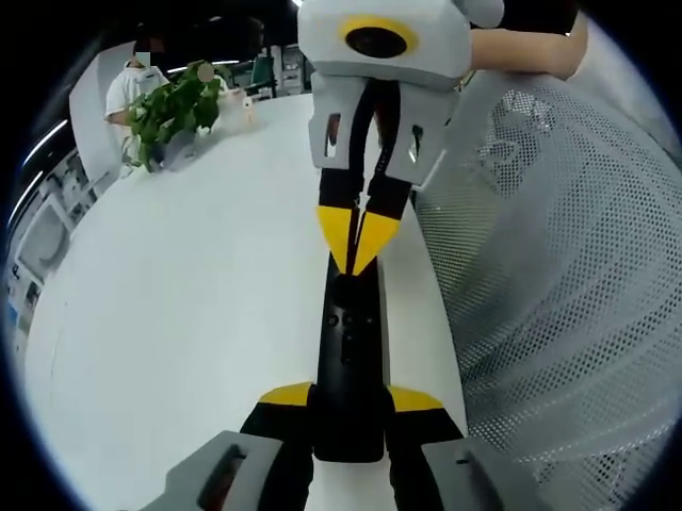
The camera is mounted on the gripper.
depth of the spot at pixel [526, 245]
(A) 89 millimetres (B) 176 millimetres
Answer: (B) 176 millimetres
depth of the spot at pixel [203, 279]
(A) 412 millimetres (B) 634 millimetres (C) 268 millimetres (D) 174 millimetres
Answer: (D) 174 millimetres
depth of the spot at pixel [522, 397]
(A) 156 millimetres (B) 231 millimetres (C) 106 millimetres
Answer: (A) 156 millimetres
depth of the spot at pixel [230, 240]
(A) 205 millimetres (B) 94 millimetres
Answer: (A) 205 millimetres
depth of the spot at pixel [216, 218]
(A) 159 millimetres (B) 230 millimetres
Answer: (B) 230 millimetres
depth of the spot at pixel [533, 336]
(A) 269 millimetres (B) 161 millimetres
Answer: (B) 161 millimetres
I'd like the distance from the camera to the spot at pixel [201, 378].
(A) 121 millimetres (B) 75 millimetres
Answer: (A) 121 millimetres
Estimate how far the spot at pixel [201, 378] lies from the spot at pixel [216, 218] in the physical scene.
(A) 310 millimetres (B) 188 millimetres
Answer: (B) 188 millimetres
